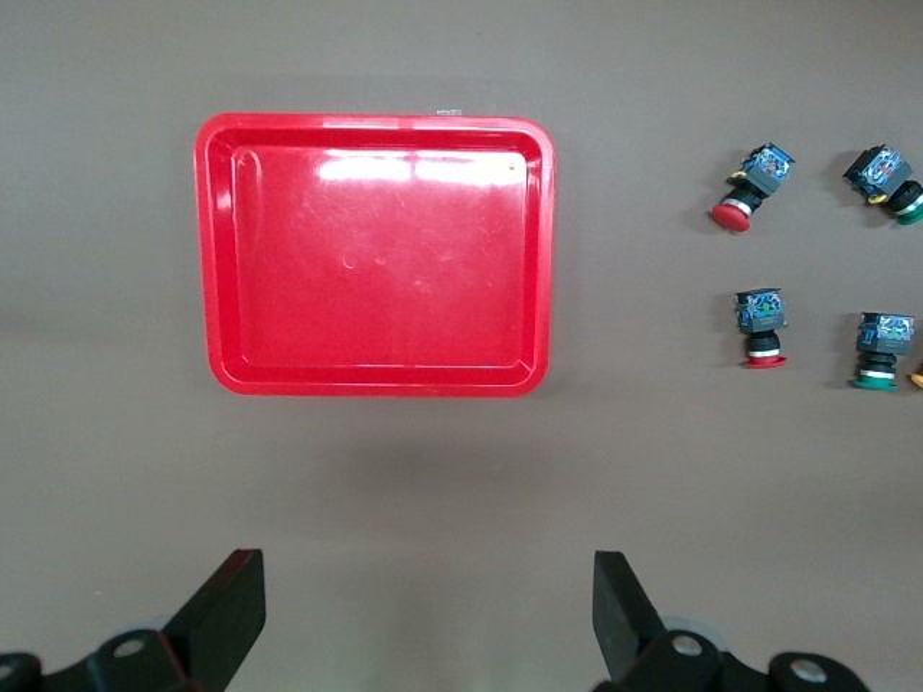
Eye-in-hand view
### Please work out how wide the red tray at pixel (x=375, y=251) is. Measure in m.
That'd be about 0.330 metres.

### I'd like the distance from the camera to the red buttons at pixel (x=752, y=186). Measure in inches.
Roughly 20.7 inches.

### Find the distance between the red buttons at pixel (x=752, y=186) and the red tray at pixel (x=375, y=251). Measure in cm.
They're about 36.6 centimetres apart.

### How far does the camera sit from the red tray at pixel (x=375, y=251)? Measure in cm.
The depth is 55.3 centimetres.

